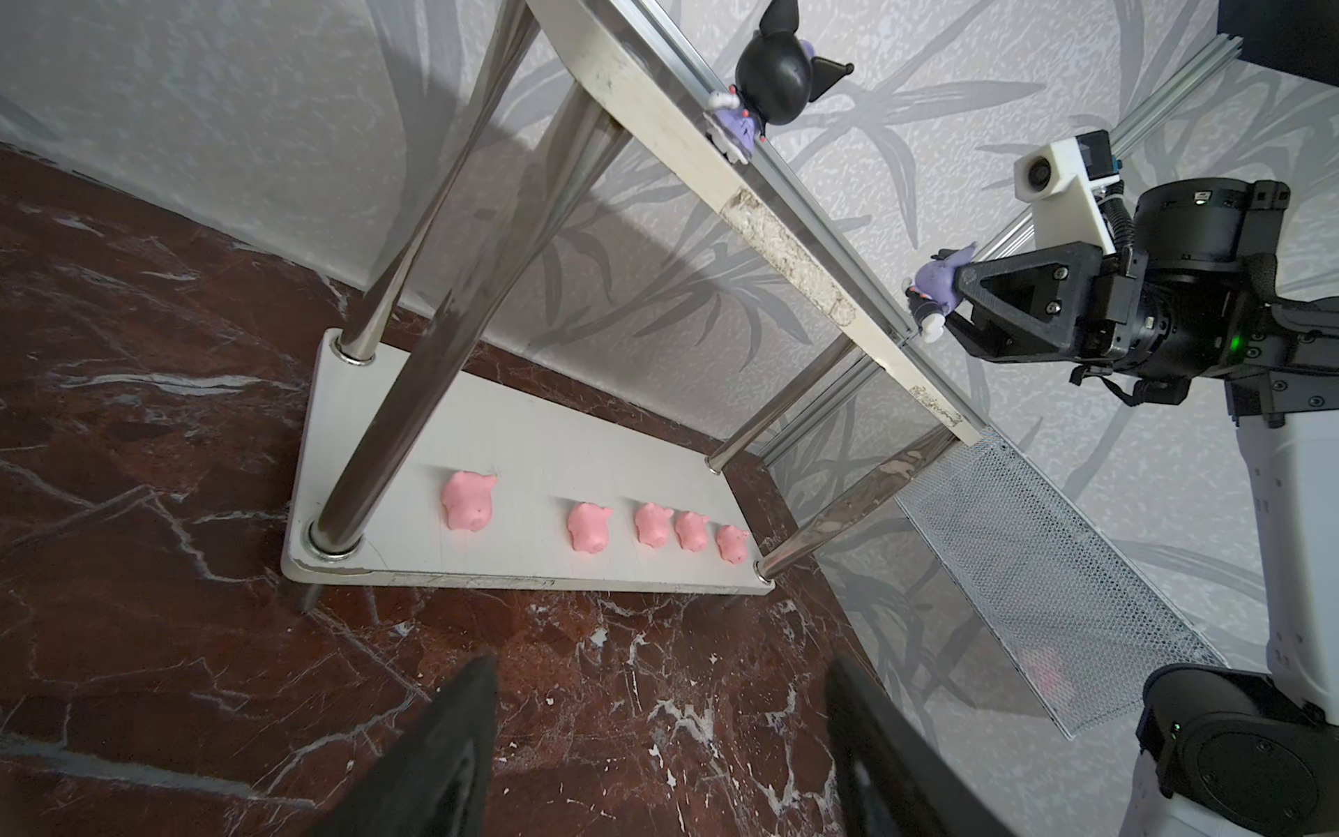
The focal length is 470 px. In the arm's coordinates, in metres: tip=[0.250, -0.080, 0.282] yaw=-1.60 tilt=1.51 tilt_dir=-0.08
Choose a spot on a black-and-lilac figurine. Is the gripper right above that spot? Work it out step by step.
Black-and-lilac figurine: at (783, 77)
Going straight down, the gripper lands: below the picture
Error right in the picture ~ -0.026 m
Error up in the picture ~ 0.200 m
Picture right, in the arm's axes = (cos(yaw), sin(yaw)) = (cos(-1.60), sin(-1.60)) = (-0.029, -1.000)
Picture up, in the arm's axes = (-sin(yaw), cos(yaw)) = (1.000, -0.029)
Move = error right * picture right + error up * picture up = -0.026 * (-0.029, -1.000) + 0.200 * (1.000, -0.029) = (0.201, 0.020) m
Goal = tip + move = (0.250, -0.080) + (0.201, 0.020) = (0.451, -0.060) m
Distance to move = sqrt(0.201**2 + 0.020**2) = 0.202 m
Lined up (within 0.02 m)? 0.202 >= 0.02, so no
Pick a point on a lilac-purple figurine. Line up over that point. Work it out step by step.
Lilac-purple figurine: at (932, 294)
Going straight down, the gripper lands: below the picture
Error right in the picture ~ 0.145 m
Error up in the picture ~ 0.258 m
Picture right, in the arm's axes = (cos(yaw), sin(yaw)) = (cos(-1.60), sin(-1.60)) = (-0.029, -1.000)
Picture up, in the arm's axes = (-sin(yaw), cos(yaw)) = (1.000, -0.029)
Move = error right * picture right + error up * picture up = 0.145 * (-0.029, -1.000) + 0.258 * (1.000, -0.029) = (0.254, -0.152) m
Goal = tip + move = (0.250, -0.080) + (0.254, -0.152) = (0.504, -0.232) m
Distance to move = sqrt(0.254**2 + (-0.152)**2) = 0.296 m
Lined up already (within 0.02 m)? 0.296 >= 0.02, so no
